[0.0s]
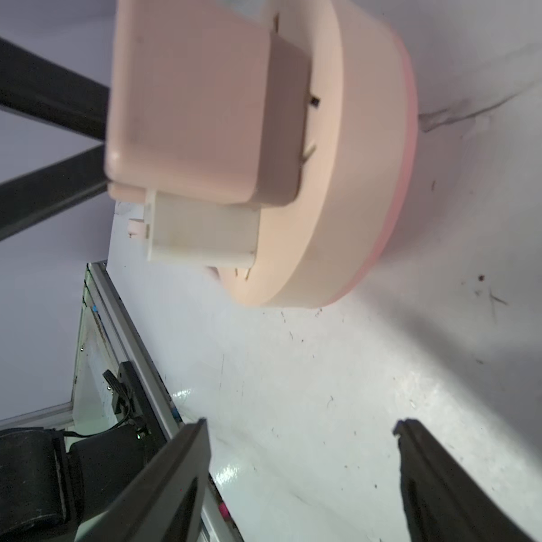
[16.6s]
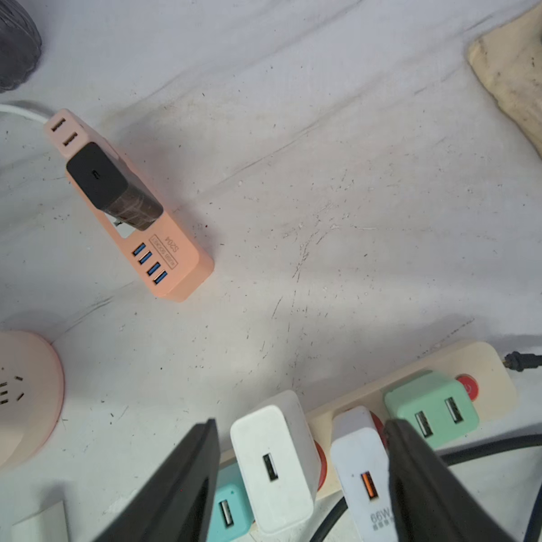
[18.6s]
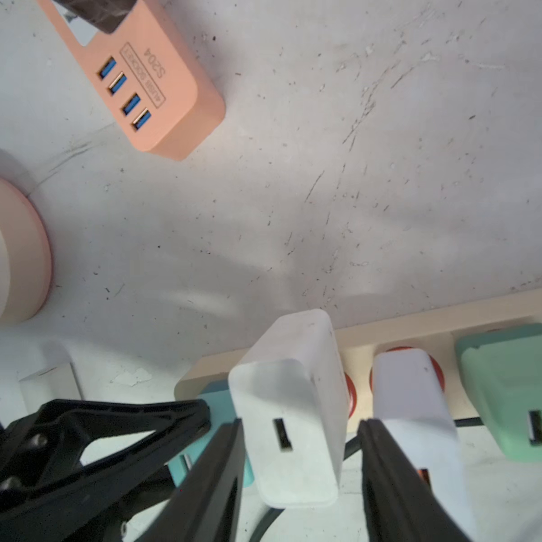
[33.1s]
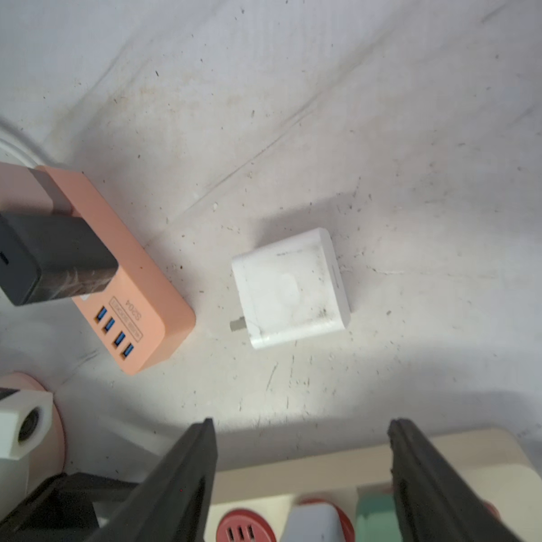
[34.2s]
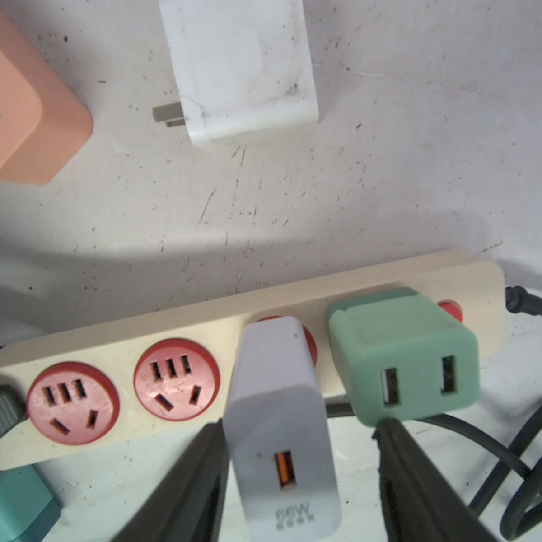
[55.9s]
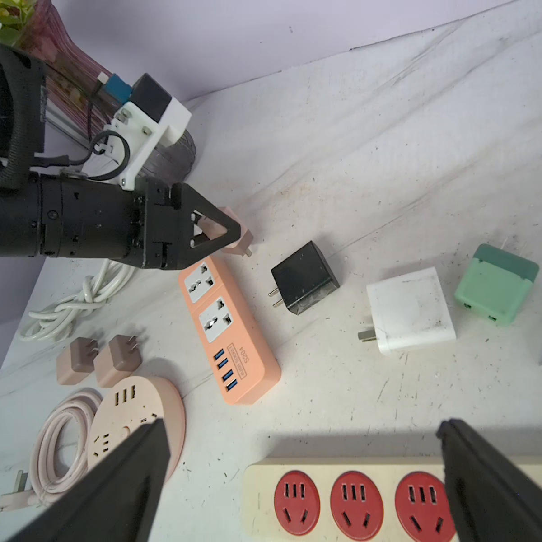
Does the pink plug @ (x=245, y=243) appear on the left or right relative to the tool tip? The pink plug @ (x=245, y=243)? left.
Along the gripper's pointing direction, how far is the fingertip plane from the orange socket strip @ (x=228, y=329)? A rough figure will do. Still 0.18 m.
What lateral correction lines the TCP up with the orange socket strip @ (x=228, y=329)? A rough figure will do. Probably 0.07 m to the left.
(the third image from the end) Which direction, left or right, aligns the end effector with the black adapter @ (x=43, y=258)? Left, I think.
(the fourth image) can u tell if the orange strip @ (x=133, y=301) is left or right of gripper Going by the photo, left.
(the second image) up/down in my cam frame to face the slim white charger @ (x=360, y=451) Shift down.
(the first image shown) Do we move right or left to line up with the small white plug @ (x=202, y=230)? Left, that's it.
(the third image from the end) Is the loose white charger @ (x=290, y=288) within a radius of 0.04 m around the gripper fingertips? No.
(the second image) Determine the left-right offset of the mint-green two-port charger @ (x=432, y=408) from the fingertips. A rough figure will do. 0.07 m to the right, roughly.
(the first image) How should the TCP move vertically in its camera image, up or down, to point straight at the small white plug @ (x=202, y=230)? Up in the wrist-cam view.
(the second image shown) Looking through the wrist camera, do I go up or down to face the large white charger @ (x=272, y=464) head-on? Camera frame says down.
